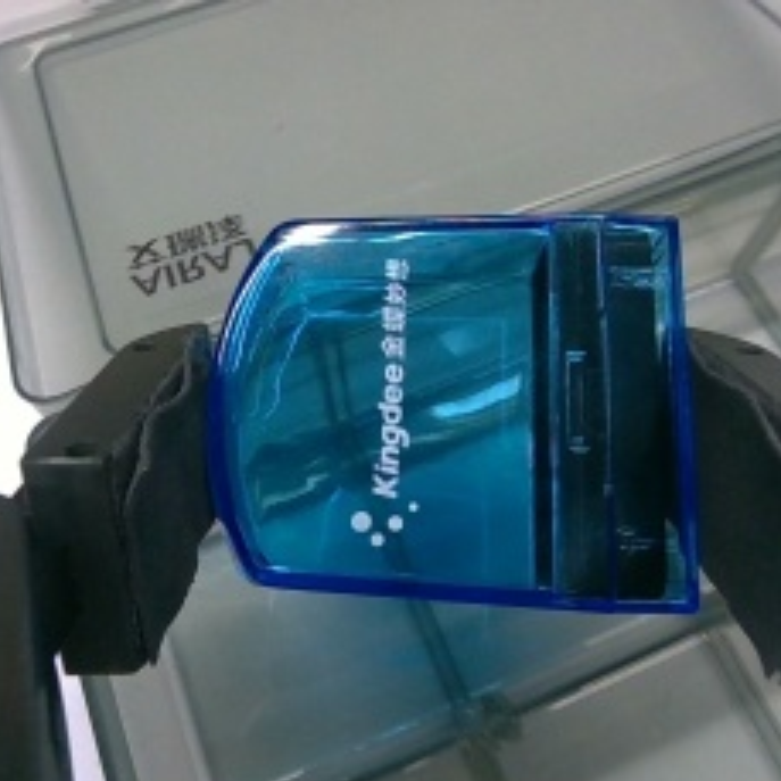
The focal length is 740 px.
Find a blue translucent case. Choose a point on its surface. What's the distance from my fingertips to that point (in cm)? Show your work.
Where the fingertips would meet: at (452, 451), depth ≈ 11.2 cm
Blue translucent case: at (451, 400), depth ≈ 9.7 cm
Forward = object depth − fingertip depth = 9.7 − 11.2 = -1.5 cm
Right of the fingertips ≈ -0.2 cm
Down from the fingertips ≈ -0.8 cm
Total distance = √(forward² + right² + down²) = √((-1.5)² + (-0.2)² + (-0.8)²) = 1.7 cm
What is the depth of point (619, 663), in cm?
13.6
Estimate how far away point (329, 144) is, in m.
0.186
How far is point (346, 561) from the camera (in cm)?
9.6
